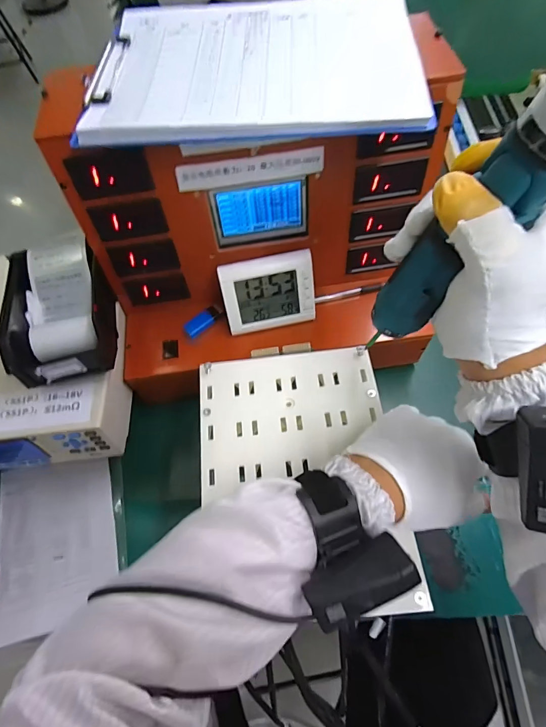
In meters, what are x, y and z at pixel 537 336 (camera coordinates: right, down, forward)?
(0.146, -0.015, 0.219)

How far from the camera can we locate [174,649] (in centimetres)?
21.9

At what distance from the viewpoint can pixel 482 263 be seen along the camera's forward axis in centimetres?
18.9

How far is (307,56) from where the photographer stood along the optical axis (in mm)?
380

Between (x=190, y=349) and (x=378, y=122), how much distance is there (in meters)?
0.325

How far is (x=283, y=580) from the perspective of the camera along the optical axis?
0.834 ft

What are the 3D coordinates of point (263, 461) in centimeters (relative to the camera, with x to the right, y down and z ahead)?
(-0.9, 9.0, 35.0)

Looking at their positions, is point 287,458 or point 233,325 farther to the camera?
point 233,325

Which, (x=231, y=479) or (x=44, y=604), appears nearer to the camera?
(x=231, y=479)

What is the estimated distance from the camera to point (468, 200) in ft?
0.617

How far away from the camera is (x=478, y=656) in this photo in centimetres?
49.7

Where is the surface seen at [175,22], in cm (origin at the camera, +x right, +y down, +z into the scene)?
(-10.6, -36.7, 42.4)

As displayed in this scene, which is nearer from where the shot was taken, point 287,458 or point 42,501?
point 287,458

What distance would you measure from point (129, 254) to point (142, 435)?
0.240 meters

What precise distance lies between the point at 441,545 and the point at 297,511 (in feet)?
0.936

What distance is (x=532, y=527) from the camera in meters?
0.214

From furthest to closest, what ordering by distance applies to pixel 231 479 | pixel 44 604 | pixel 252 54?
1. pixel 44 604
2. pixel 252 54
3. pixel 231 479

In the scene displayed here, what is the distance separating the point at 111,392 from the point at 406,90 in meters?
0.419

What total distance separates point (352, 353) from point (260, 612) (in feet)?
0.812

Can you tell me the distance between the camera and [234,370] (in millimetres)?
399

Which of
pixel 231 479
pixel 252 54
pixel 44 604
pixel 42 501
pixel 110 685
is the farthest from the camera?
pixel 42 501

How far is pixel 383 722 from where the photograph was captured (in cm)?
38.6

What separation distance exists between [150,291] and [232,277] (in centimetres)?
12.7
